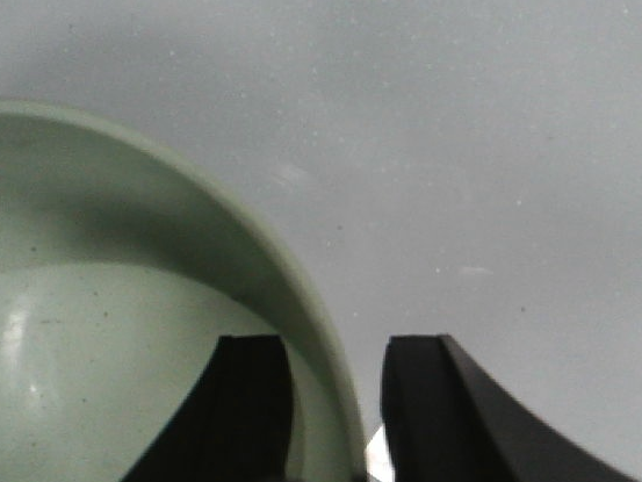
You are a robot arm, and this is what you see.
Input: In this picture, how far from the camera is the green bowl seen at (94, 343) in mm? Roughly is fine.
Output: About 151 millimeters from the camera.
Input: At what distance from the camera does the surface at (95, 98) appear in mm? Roughly is fine.
Output: It's about 161 millimeters away.
Input: depth of the surface at (204, 307)
Answer in mm. Roughly is fine.
Output: Somewhere near 150 millimeters.
Input: depth from camera for the surface at (433, 19)
Answer in mm. Roughly is fine.
Output: Approximately 148 millimeters.
Input: Estimate depth: the surface at (249, 214). Answer in mm. Roughly is fine.
Output: Around 157 millimeters.
Input: What depth does the camera see the surface at (317, 225) at in mm? Roughly is fine.
Output: About 156 millimeters.
Input: Could you estimate how far the surface at (636, 81) is from the camera in mm? Roughly is fine.
Output: Roughly 143 millimeters.
Input: How far into the scene is the surface at (107, 421), counting from the camera in mm? Roughly is fine.
Output: The depth is 152 millimeters.
